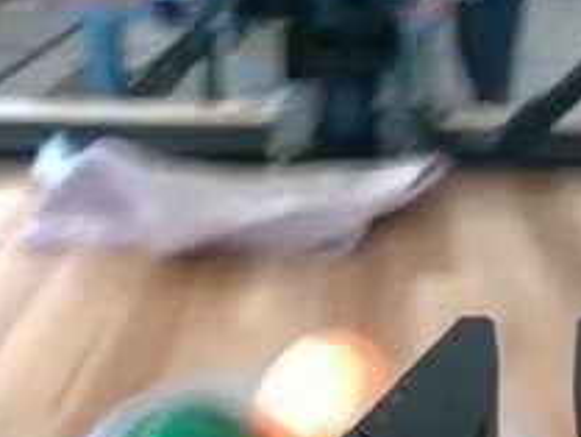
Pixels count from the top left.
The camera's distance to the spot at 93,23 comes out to 197.1cm.
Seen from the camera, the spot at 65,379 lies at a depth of 49.8cm.
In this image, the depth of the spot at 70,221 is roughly 67.2cm.
